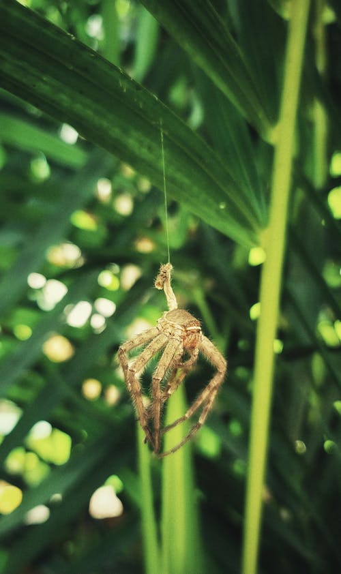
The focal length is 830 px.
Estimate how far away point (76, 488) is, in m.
0.355
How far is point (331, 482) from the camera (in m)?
0.397
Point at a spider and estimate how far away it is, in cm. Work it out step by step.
Pixel: (170, 367)
Endpoints: (166, 455), (170, 263)
Size in the image = √((170 − 166)² + (455 − 263)²) = 192 px
Physical size ≈ 6.6 cm
Distance = focal length × physical size / size in the image = 830 × 6.6 / 192 = 28.5 cm
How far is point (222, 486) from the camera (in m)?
0.367
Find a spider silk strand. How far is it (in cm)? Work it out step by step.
Pixel: (165, 188)
Endpoints: (161, 120), (169, 262)
Size in the image = √((169 − 161)² + (262 − 120)²) = 142 px
Physical size ≈ 4.4 cm
Distance = focal length × physical size / size in the image = 830 × 4.4 / 142 = 25.7 cm
